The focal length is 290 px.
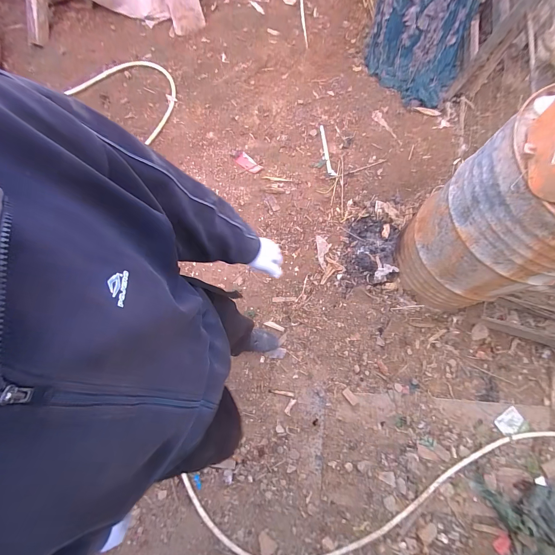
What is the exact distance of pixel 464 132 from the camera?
1.603 meters

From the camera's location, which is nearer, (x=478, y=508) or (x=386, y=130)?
(x=478, y=508)

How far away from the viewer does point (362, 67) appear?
1.650 meters

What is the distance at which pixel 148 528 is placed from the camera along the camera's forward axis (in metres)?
1.205

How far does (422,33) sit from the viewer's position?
1486 mm

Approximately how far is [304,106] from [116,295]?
1.688 metres

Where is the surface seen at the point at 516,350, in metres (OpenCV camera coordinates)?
(1.133, 0.345, 1.380)

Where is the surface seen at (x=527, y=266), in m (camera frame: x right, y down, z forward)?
(0.768, -0.035, 0.897)

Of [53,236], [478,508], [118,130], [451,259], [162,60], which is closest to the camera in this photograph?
[53,236]

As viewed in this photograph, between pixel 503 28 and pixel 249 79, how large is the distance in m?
1.193

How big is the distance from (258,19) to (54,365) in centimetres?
206.3

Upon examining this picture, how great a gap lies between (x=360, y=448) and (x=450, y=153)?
1582 mm

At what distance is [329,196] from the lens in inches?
61.48

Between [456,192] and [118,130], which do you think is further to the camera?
[456,192]

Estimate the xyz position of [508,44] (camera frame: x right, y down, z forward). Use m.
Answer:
(1.018, -1.027, 1.283)

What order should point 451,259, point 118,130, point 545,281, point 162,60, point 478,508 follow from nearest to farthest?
point 118,130, point 545,281, point 451,259, point 478,508, point 162,60

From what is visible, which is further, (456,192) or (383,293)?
(383,293)

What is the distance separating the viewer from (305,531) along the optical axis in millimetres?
1230

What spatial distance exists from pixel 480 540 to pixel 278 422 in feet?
3.053

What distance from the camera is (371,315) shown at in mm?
1464

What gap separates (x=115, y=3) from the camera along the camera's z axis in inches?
52.93

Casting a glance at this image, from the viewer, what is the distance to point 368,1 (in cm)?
161.4

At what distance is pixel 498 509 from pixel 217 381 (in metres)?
1.431
